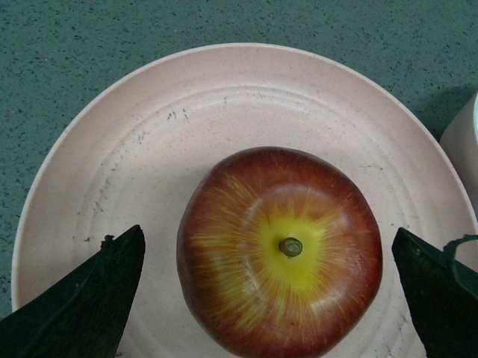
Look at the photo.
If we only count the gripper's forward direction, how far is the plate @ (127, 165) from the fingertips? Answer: The approach depth from the fingertips to the plate is about 6.9cm.
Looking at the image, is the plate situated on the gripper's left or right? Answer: Horizontally, the plate is offset from the gripper to the left.
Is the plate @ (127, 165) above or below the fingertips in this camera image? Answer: The plate @ (127, 165) appears above the fingertips in the camera image.
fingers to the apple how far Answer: The gap between the jaw tips and the apple is about 1.1cm.
